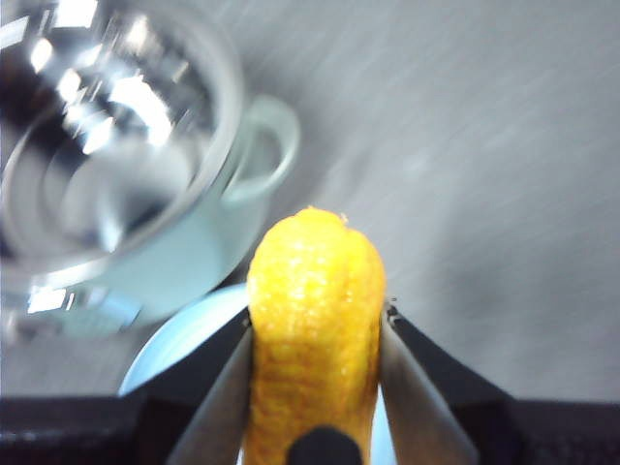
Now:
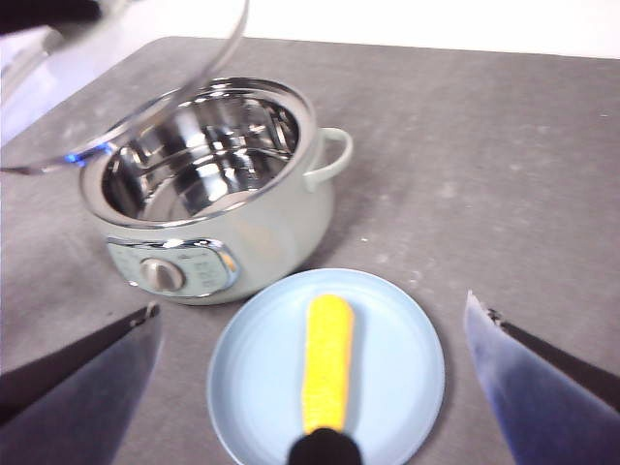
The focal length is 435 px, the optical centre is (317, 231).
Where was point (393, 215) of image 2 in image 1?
[350, 197]
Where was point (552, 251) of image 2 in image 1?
[533, 269]
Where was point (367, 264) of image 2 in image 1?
hidden
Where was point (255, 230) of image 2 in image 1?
[158, 273]
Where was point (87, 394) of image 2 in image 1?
on the gripper
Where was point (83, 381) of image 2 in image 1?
on the gripper
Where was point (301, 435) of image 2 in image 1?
out of view
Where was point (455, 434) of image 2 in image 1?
out of view
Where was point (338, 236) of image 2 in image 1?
hidden
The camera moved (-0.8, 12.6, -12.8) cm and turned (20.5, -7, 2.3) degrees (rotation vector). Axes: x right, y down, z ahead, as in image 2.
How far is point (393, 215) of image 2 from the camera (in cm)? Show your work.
In image 1: (350, 197)
Lens distortion: small
Corrected for the turn = (350, 197) rotated by (-20.5, 7, -2.3) degrees = (409, 354)
Disparity in y = 354 - 215 = 139 px
Pixels from centre = 354 - 231 = 123 px
Depth = (focal length · move down - pixels from centre · move ahead) / disparity = (435 · 12.6 - 123 · (-12.8)) / 139 = (5481 - (-1574.4)) / 139 = 7055.4 / 139 = 50.8 cm
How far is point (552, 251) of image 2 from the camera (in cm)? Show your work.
In image 1: (533, 269)
Lens distortion: small
Corrected for the turn = (533, 269) rotated by (-20.5, 7, -2.3) degrees = (637, 437)
Disparity in y = 437 - 251 = 186 px
Pixels from centre = 437 - 231 = 206 px
Depth = (focal length · move down - pixels from centre · move ahead) / disparity = (435 · 12.6 - 206 · (-12.8)) / 186 = (5481 - (-2636.8)) / 186 = 8117.8 / 186 = 43.6 cm
